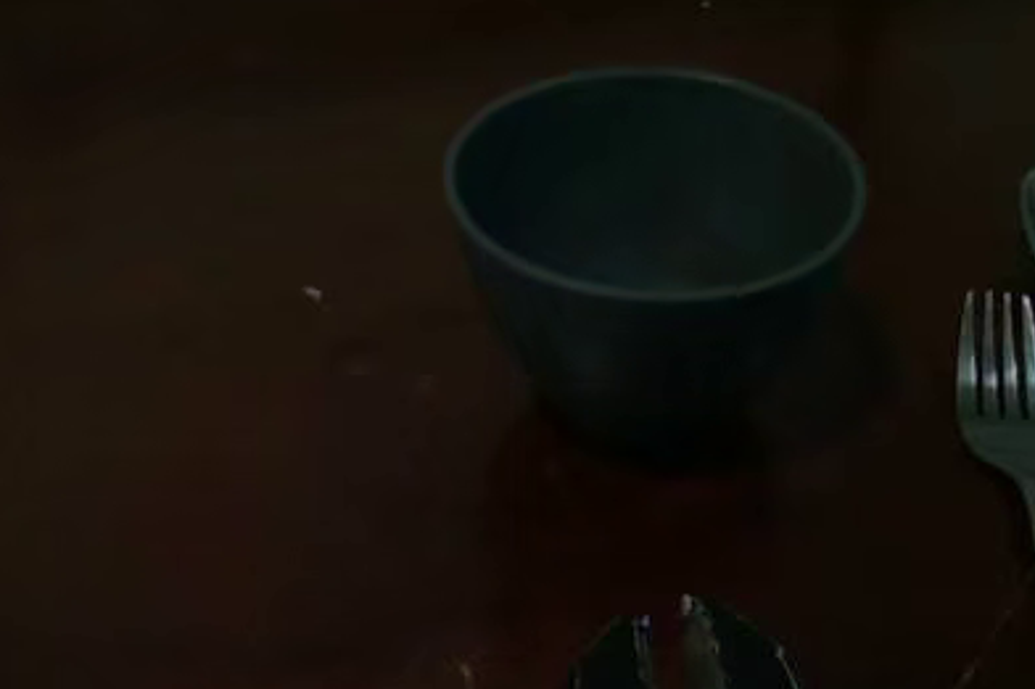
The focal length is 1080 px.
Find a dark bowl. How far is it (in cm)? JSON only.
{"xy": [658, 220], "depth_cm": 30.8}
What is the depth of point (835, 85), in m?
0.434
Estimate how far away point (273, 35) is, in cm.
45.1
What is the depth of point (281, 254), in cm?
35.3
